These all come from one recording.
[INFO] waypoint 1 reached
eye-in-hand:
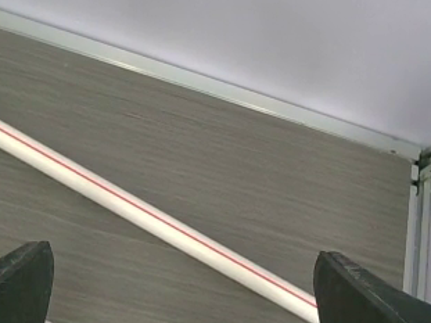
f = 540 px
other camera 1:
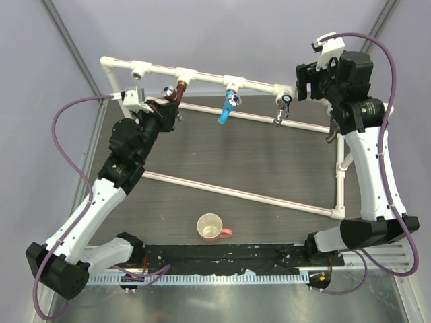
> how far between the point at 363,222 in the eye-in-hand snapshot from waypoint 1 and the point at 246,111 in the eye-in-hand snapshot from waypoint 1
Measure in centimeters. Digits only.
19.1
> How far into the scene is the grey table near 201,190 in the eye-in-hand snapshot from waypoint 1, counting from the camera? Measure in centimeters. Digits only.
60.3
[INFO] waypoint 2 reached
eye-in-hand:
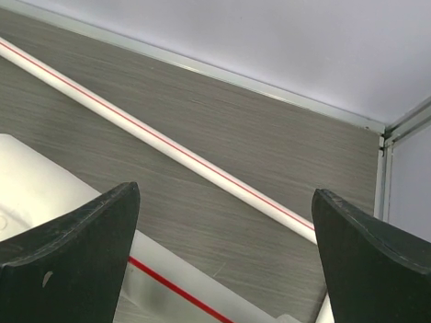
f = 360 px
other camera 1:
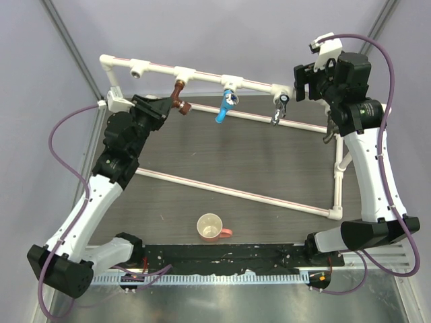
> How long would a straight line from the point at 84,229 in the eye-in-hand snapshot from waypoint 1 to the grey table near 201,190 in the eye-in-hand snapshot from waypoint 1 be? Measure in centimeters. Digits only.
13.5
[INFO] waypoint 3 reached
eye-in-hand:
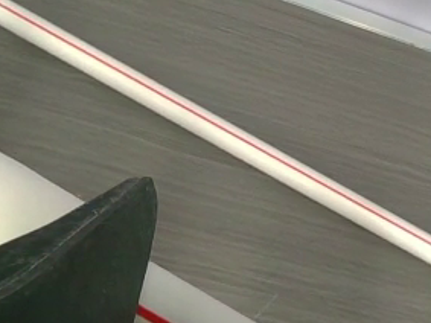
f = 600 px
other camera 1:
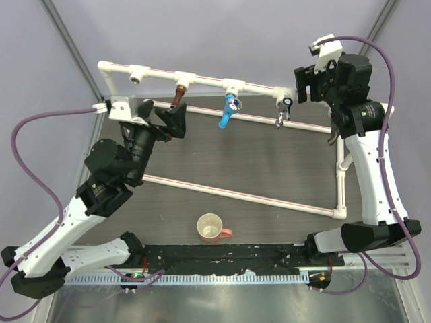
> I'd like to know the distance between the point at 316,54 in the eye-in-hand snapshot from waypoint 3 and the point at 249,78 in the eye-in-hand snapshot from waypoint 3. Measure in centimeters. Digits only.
8.0
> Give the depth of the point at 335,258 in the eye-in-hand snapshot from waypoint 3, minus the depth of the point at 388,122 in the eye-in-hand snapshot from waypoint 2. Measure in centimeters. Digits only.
-12.8
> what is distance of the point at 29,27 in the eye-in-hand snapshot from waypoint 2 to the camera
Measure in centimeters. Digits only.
61.7
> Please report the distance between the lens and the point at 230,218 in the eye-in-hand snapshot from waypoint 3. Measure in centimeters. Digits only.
56.0
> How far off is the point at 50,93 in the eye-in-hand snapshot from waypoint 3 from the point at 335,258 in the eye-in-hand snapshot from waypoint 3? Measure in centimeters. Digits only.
30.7
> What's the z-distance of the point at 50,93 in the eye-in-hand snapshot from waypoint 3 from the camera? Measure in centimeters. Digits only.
57.8
